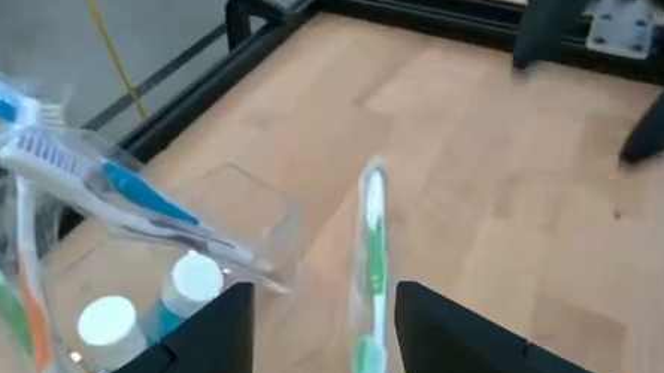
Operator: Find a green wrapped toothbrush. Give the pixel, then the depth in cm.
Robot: [369, 284], 31 centimeters
